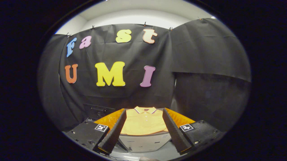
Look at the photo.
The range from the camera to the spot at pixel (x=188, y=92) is 0.650 m.
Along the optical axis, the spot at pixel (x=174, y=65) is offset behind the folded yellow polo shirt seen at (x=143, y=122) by 0.437 m.
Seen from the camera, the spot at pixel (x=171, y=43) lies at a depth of 0.811 m.
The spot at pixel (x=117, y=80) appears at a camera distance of 0.778 m.
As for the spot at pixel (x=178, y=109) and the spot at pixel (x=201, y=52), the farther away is the spot at pixel (x=178, y=109).
